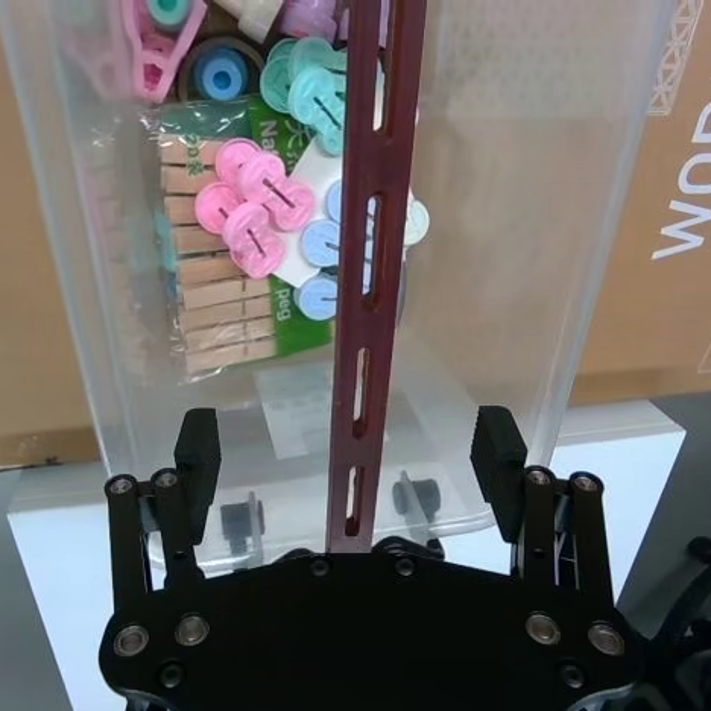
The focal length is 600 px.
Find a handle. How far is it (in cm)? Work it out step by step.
Pixel: (369, 304)
Opposite edges: (339, 274), (400, 277)
Apparent span = √((400 − 339)² + (277 − 274)²) = 61 px
Actual span ≈ 1.9 cm
Depth = focal length × actual span / apparent span = 600 × 1.9 / 61 = 18.7 cm
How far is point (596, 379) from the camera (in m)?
0.462
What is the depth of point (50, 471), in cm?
40.4
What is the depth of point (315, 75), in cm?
25.7
